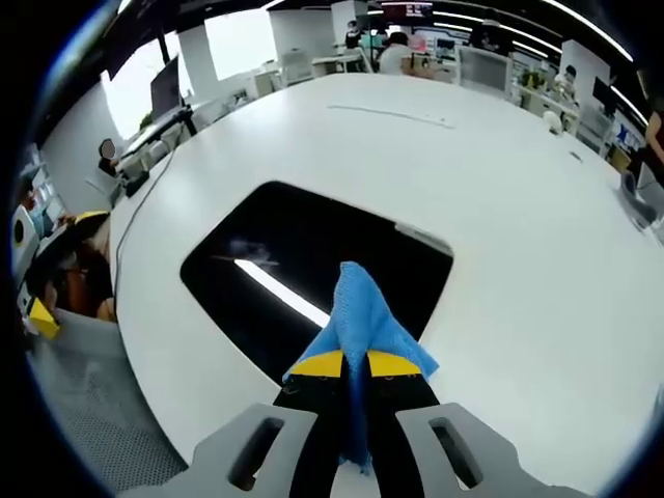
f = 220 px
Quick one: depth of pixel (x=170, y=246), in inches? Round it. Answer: Depth: 8 in.
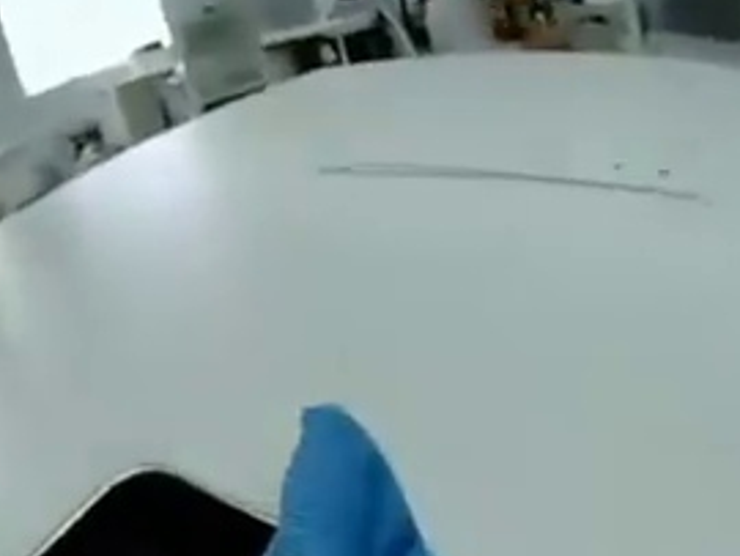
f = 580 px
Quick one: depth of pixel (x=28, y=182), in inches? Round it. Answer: Depth: 167 in.
